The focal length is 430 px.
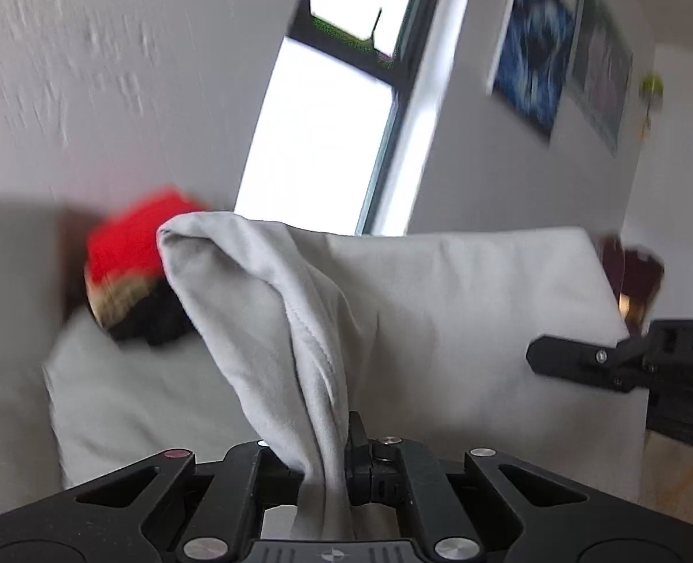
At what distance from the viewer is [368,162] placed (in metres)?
1.304

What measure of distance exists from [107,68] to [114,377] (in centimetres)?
58.7

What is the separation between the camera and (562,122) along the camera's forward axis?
1789mm

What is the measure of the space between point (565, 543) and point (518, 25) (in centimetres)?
183.1

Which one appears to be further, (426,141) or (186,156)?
(426,141)

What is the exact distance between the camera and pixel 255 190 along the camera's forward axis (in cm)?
109.0

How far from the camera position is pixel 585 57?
1.796 meters

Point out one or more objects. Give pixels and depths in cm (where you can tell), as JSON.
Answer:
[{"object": "white textured wall", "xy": [42, 58], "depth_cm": 57.0}, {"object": "bright window", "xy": [319, 133]}, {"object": "pale grey garment", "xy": [273, 318]}]

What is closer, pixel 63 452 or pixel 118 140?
pixel 63 452

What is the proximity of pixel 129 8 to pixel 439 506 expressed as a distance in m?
0.917

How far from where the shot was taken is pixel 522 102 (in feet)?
5.064

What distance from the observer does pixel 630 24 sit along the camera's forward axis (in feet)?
6.893

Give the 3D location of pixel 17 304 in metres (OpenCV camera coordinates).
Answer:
(-0.514, 0.022, 0.536)

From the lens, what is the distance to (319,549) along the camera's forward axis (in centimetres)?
6.2

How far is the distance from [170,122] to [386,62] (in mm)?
708

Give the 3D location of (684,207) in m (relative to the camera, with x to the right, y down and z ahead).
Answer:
(2.421, -0.607, 2.393)

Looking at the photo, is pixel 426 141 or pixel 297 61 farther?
pixel 426 141

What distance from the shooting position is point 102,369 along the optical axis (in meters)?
0.484
